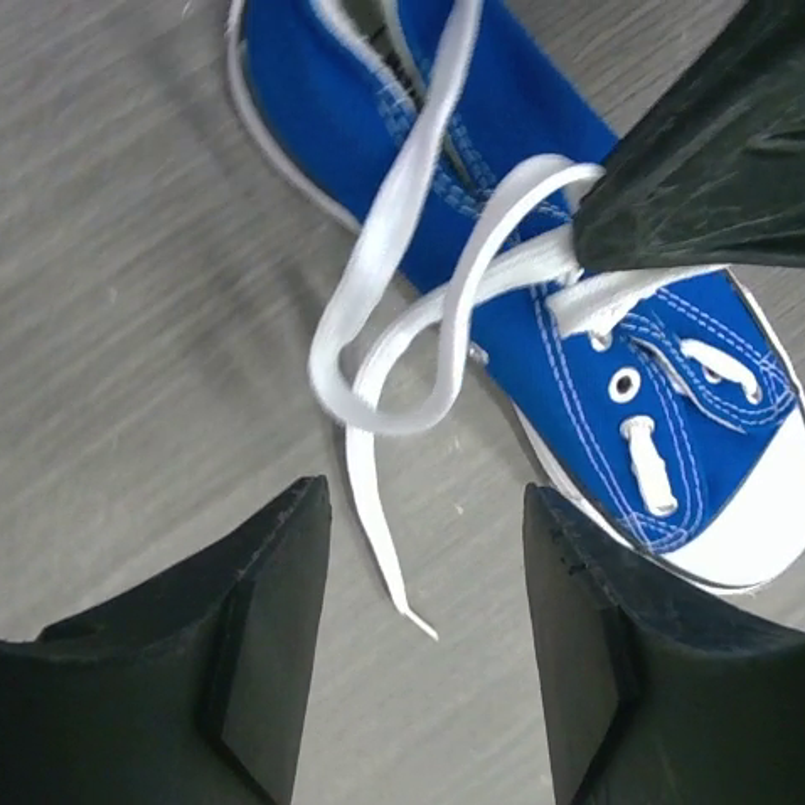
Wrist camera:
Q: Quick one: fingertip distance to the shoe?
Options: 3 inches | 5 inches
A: 3 inches
